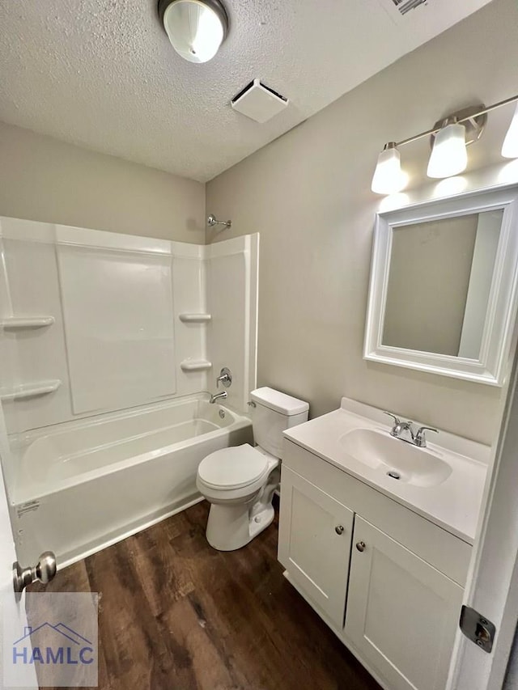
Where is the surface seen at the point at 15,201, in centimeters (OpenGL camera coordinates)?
(-157, 92, -180)

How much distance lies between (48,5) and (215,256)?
1.54 meters

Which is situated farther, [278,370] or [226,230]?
[226,230]

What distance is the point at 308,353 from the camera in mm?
1768

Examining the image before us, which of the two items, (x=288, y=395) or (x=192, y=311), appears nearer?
(x=288, y=395)

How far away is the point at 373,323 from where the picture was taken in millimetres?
1404

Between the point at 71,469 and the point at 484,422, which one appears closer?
the point at 484,422

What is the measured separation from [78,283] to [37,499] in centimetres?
137

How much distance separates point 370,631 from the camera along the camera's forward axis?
102cm

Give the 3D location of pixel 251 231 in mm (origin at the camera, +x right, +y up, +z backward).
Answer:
(-58, 850, -2104)

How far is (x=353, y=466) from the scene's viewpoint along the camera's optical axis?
3.45 ft

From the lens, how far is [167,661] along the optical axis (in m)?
1.12

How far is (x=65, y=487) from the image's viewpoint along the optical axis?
1.49 metres

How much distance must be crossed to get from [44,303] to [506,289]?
2509mm

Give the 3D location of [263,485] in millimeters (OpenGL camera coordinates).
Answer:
(26, -834, -1661)

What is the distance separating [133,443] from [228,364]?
3.28ft

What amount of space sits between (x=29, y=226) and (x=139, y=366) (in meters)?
1.19

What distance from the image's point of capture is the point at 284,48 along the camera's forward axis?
118 cm

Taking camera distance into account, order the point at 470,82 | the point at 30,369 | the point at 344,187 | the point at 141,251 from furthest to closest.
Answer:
1. the point at 141,251
2. the point at 30,369
3. the point at 344,187
4. the point at 470,82

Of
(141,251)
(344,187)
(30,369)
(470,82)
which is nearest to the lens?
(470,82)

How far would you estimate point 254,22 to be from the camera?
107 centimetres

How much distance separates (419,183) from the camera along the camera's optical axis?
1.20m

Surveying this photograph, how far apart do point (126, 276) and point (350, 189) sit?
1.72 metres
